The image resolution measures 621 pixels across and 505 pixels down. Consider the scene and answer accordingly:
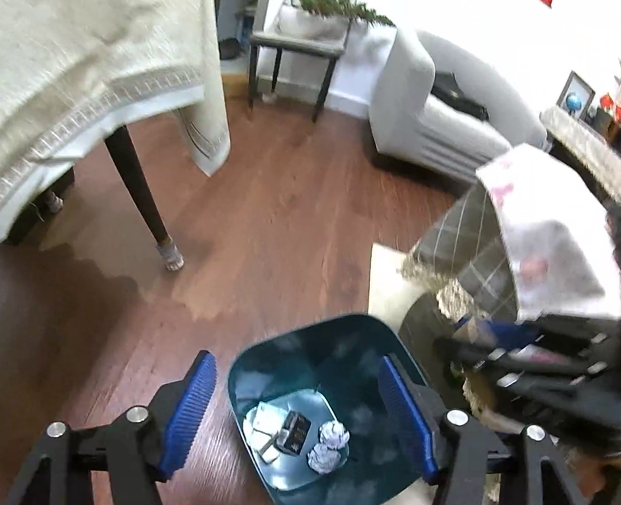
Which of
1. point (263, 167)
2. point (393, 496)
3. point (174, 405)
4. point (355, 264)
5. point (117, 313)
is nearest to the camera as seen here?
point (174, 405)

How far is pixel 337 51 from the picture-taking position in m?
1.036

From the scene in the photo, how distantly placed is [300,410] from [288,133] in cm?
113.7

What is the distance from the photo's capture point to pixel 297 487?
16.23 inches

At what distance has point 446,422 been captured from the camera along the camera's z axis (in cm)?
6.6

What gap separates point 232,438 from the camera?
470mm

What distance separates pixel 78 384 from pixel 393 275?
0.851 meters

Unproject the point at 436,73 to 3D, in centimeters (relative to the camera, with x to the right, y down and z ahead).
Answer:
(64.3, -91.5, 120.1)

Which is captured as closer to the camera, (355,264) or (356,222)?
(355,264)

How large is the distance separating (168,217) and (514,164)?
2.708ft

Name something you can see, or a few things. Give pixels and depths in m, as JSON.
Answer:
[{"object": "pale rug", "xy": [388, 274], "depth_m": 0.827}, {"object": "tissue packet", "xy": [294, 439], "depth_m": 0.453}, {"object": "grey armchair", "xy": [433, 111], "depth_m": 0.962}, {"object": "bin", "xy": [395, 486], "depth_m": 0.248}]

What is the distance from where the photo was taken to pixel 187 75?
30.9cm

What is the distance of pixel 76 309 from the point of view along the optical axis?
0.535 m

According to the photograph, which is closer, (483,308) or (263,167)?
(483,308)

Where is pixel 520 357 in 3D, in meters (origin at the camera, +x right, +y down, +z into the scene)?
(0.113, 0.052, 0.120)

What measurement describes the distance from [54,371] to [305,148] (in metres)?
1.174

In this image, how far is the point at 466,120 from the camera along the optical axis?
99.8 centimetres

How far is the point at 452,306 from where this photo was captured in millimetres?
312
